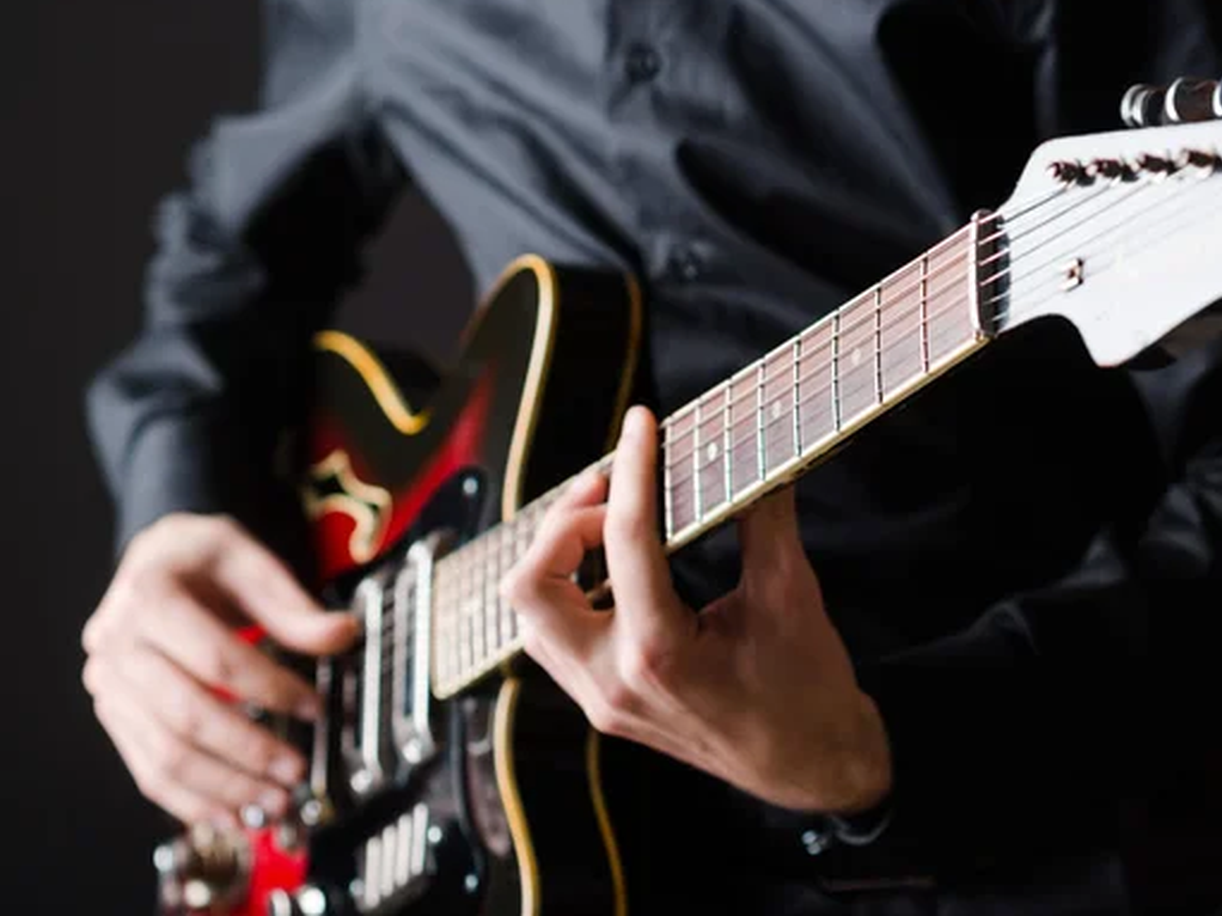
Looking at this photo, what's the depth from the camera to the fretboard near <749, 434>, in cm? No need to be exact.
122 cm
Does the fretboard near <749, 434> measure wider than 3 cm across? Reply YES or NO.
YES
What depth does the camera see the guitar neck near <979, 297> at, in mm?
1098 mm
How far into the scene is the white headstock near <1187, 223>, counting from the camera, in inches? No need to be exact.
41 in
